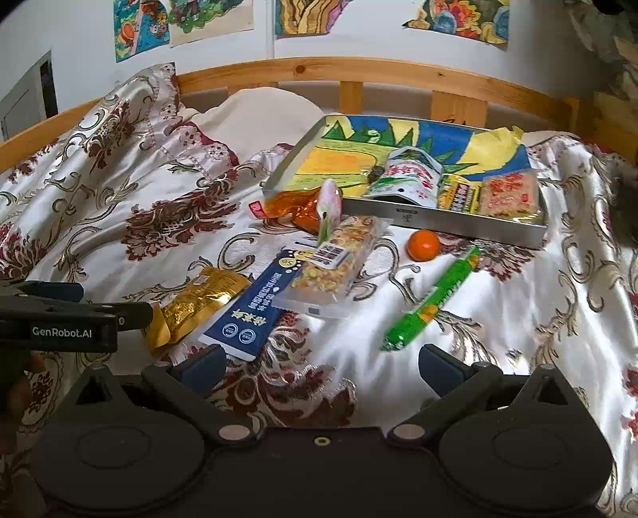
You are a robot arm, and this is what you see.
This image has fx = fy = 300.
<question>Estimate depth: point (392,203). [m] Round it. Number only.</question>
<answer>0.31</answer>
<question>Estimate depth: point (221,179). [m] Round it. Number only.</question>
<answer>0.38</answer>
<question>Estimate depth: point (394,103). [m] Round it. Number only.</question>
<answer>0.54</answer>
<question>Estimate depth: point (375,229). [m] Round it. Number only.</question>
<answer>0.29</answer>
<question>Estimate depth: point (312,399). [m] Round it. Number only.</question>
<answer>0.19</answer>
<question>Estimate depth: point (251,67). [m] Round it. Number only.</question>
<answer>0.53</answer>
